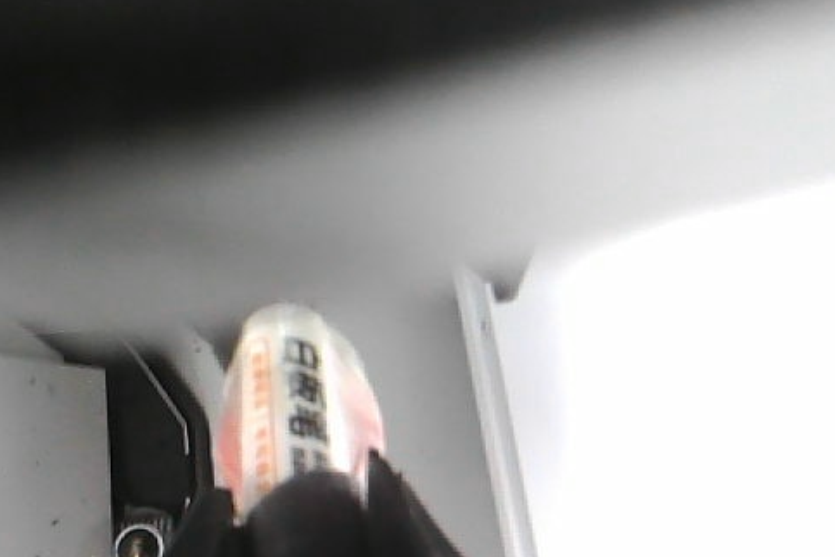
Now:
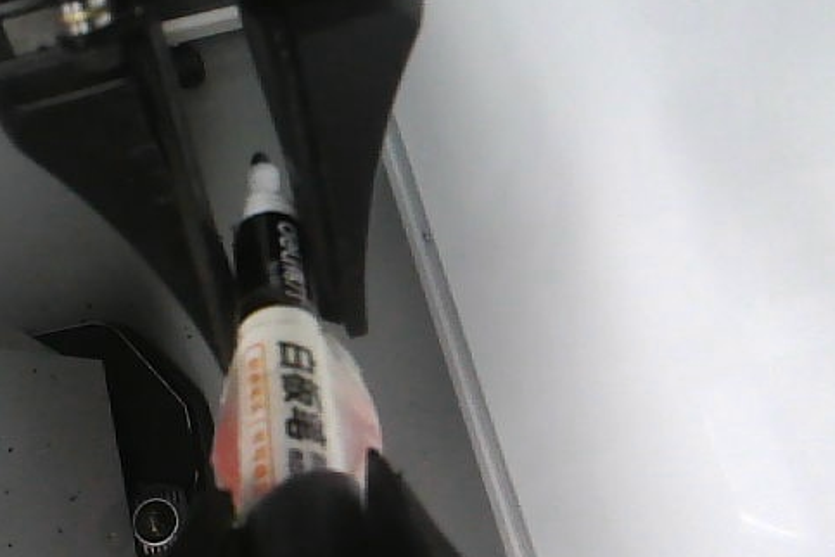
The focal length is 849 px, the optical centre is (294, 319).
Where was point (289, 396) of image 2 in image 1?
moved
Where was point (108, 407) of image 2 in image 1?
[104, 421]
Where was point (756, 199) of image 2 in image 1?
out of view
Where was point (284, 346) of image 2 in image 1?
moved
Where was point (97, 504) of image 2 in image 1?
[80, 528]
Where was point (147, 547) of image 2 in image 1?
out of view
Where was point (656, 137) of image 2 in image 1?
[799, 281]
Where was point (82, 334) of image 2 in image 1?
[86, 338]
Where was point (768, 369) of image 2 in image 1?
out of view
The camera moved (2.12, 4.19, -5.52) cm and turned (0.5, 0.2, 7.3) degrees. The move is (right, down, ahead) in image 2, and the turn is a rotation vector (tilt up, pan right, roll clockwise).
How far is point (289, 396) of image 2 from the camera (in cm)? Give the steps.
Match in image 1: it moved, so can't triangulate
Depth by eye: about 13.5 cm
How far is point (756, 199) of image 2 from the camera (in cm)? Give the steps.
Match in image 1: out of view, so can't triangulate
Depth by eye: about 31.6 cm
